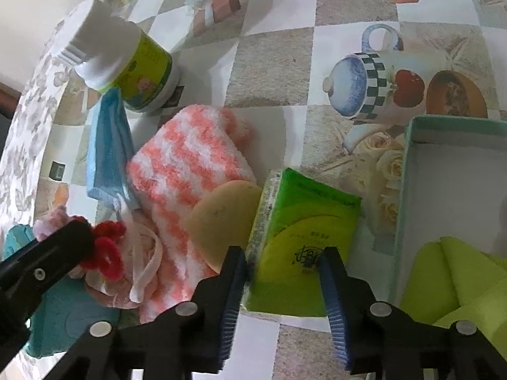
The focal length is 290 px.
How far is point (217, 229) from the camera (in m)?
0.137
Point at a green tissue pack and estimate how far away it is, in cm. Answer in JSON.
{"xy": [305, 228], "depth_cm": 12.6}
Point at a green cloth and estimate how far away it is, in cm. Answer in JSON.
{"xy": [504, 299], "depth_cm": 10.1}
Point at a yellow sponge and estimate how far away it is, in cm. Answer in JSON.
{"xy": [221, 216], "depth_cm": 13.8}
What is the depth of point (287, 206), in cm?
12.3
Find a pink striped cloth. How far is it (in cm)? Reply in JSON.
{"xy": [188, 171], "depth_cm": 16.5}
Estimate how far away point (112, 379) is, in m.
0.052
